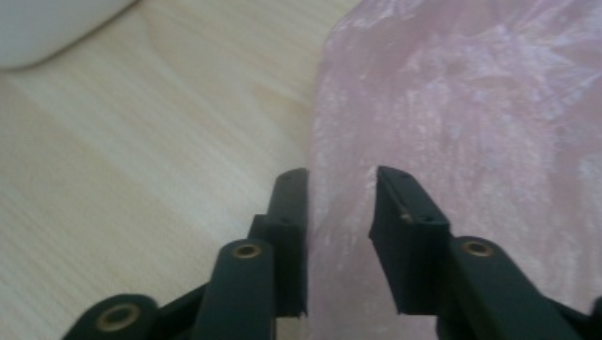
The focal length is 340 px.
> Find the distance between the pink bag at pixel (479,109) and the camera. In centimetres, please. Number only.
16.3
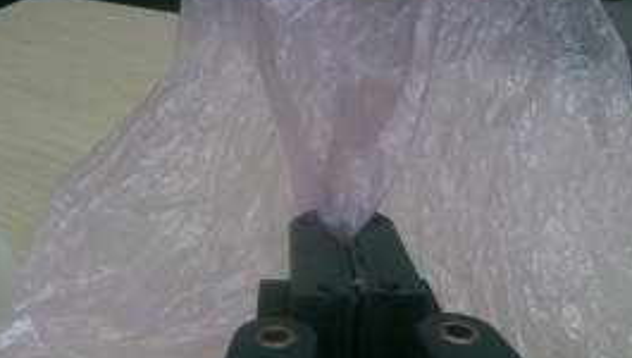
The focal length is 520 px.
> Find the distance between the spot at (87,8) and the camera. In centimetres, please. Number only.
56.9
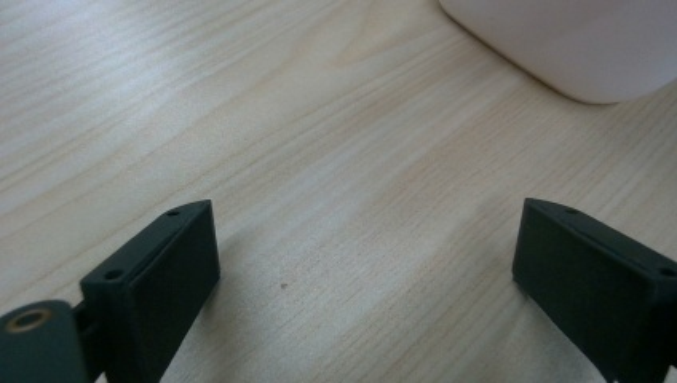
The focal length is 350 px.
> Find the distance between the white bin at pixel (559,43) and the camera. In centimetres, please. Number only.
12.6
